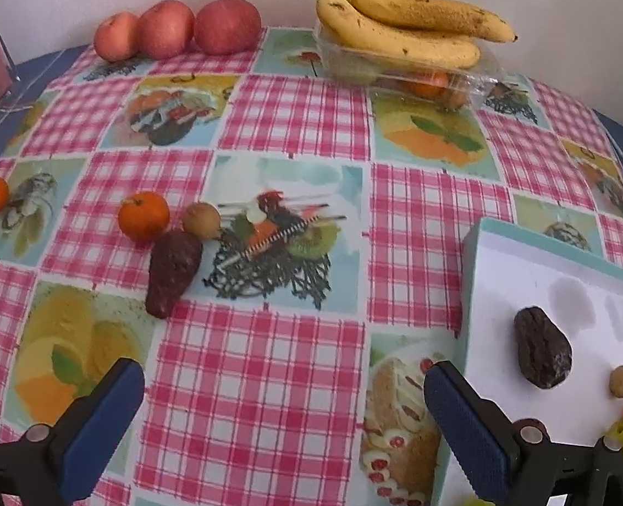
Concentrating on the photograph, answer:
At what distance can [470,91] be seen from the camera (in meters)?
0.264

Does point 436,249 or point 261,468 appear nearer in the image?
point 261,468

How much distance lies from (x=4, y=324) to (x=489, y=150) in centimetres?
44.6

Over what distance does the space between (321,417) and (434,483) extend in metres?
0.083

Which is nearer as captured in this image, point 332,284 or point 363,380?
point 363,380

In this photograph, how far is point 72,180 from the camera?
0.245 metres

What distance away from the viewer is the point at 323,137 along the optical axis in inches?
10.47

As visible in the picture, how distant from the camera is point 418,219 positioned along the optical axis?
240mm

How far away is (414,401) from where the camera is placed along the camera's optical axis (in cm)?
18.1

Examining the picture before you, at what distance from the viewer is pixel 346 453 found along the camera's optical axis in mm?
166

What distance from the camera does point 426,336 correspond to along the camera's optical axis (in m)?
0.199

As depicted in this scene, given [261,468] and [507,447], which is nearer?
[507,447]

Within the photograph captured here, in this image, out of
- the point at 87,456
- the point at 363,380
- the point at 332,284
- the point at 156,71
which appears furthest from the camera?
the point at 156,71

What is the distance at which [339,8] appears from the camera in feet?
0.800

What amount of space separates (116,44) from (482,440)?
1.621 feet

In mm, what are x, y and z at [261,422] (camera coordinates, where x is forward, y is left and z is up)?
(172, 27, -95)

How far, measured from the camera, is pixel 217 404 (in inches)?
6.86

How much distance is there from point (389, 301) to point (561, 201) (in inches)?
8.28

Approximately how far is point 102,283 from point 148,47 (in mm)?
299

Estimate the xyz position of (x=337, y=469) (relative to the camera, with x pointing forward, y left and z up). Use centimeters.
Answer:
(16.1, -1.7, -12.0)

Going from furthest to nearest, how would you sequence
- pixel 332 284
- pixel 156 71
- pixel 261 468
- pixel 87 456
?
pixel 156 71 → pixel 332 284 → pixel 261 468 → pixel 87 456

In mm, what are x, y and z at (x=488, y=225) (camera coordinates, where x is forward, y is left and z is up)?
(211, -123, 19)

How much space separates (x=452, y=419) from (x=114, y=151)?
0.315 m
